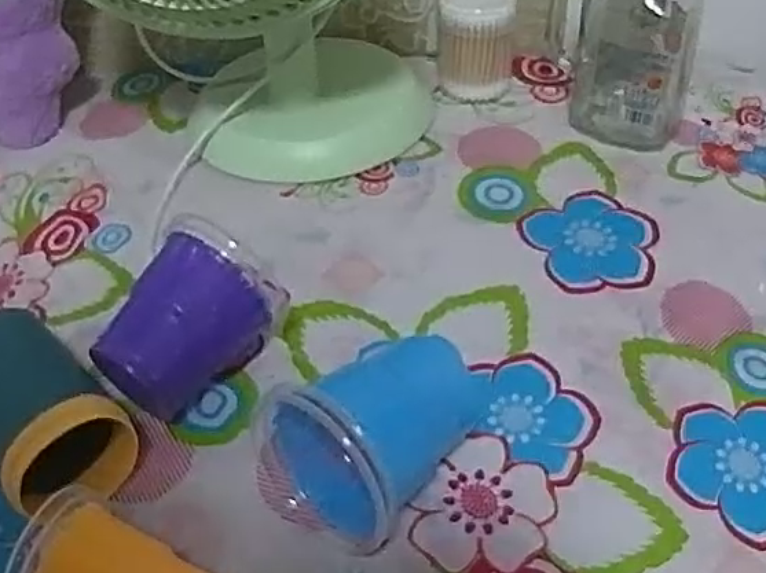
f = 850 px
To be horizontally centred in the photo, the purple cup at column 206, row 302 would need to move right.
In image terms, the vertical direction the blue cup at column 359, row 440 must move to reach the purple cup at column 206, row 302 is up.
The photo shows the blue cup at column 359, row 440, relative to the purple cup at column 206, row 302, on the right.
